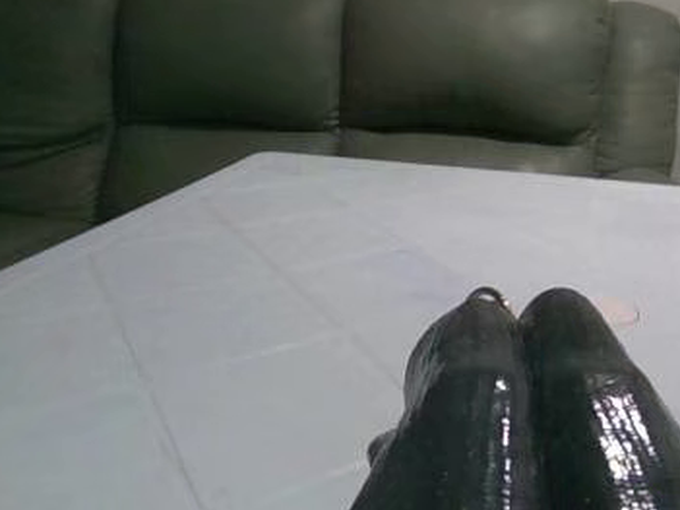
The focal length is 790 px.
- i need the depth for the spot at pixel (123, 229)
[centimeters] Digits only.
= 62.5
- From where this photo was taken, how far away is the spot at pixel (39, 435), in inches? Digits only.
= 13.3
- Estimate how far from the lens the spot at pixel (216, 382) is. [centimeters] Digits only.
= 38.2
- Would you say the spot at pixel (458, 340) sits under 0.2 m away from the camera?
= Yep.
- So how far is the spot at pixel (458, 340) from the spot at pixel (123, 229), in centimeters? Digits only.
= 57.2
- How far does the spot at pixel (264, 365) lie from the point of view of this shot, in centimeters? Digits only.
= 40.0
